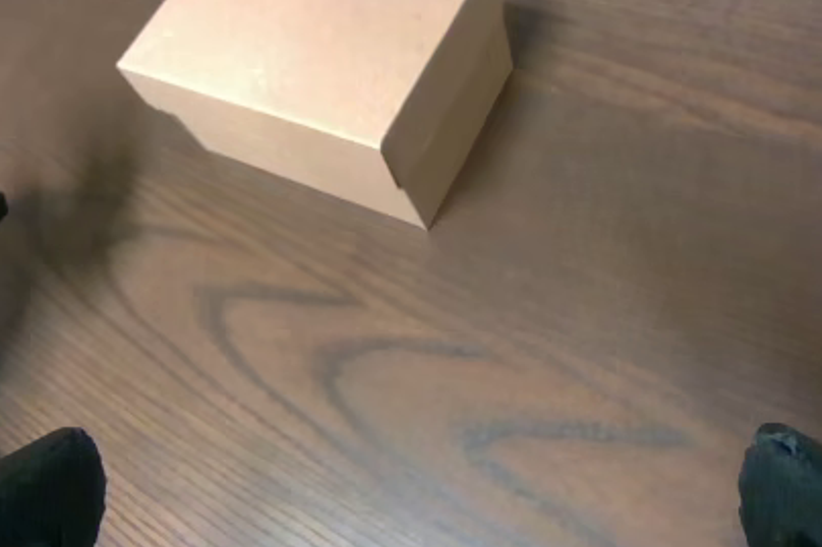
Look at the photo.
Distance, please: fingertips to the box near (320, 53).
Roughly 30.2 cm.
